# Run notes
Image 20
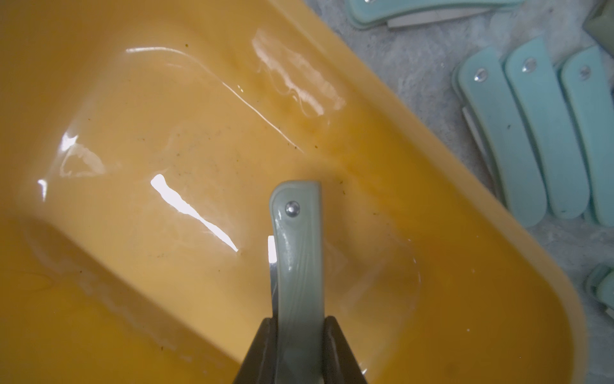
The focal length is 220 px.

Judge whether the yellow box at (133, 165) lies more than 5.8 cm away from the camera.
yep
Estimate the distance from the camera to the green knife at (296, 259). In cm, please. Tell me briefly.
Maybe 7.7 cm.
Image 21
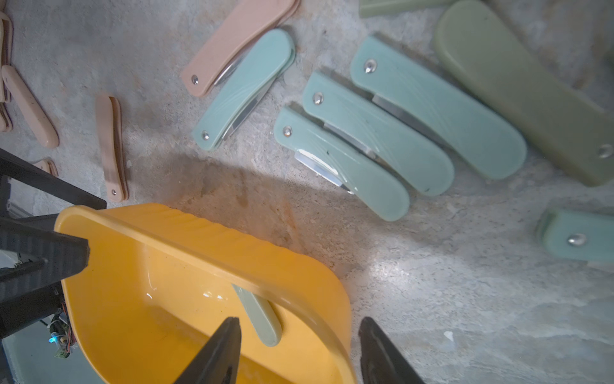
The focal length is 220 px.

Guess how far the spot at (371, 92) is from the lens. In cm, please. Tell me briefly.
Close to 12.1 cm.
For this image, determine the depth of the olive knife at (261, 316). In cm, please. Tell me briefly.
Somewhere near 18.0 cm.
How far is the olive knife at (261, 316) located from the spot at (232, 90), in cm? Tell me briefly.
~16.5 cm
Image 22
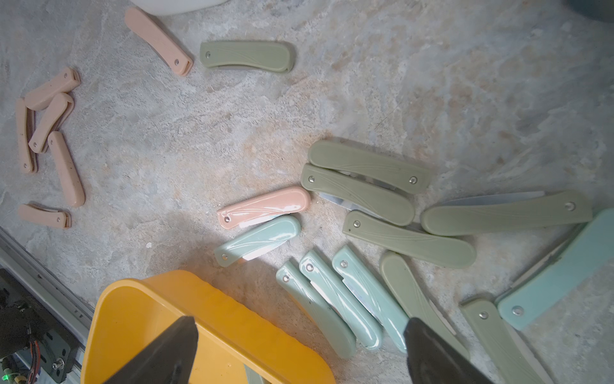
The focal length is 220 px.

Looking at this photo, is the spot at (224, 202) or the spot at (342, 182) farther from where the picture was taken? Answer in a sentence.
The farther one is the spot at (224, 202).
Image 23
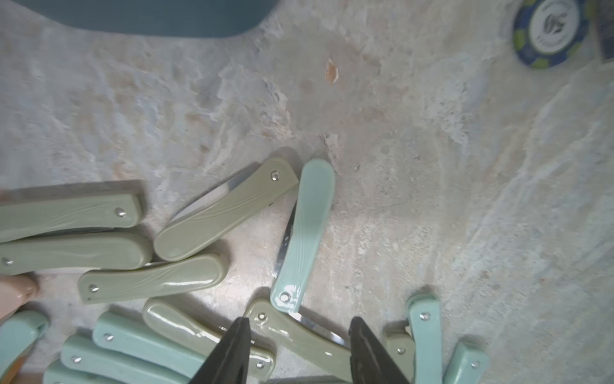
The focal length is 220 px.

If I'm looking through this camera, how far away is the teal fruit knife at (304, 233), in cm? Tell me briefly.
Roughly 14.4 cm from the viewpoint.
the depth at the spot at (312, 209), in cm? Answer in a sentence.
I'd say 14.0 cm.
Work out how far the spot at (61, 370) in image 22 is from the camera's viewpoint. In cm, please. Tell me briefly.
About 31.6 cm.
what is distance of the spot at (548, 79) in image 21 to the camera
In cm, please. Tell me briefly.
Estimated at 9.5 cm.
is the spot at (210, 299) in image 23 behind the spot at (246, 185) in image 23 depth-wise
yep
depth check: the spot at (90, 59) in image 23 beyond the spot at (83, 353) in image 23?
nope
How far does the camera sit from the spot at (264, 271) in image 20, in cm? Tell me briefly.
Looks like 12.6 cm.
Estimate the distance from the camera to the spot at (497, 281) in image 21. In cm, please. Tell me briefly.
Around 12.5 cm.
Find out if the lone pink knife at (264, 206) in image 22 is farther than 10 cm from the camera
yep
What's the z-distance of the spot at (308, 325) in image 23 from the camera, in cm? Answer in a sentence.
The depth is 15.8 cm.
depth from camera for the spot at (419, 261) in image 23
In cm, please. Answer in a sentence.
It's roughly 15.3 cm from the lens.
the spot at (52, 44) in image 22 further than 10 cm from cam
yep
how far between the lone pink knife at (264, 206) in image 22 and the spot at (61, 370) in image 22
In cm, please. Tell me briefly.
Approximately 40.3 cm.
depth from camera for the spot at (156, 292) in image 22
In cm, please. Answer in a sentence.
The camera is 18.4 cm from the spot at (156, 292) in image 22.
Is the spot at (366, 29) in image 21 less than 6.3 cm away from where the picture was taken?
nope
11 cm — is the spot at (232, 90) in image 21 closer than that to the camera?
nope
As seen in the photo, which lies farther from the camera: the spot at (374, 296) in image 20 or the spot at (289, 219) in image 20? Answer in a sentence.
I think the spot at (374, 296) in image 20.
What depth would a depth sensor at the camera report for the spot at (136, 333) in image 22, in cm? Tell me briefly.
Somewhere near 24.9 cm.
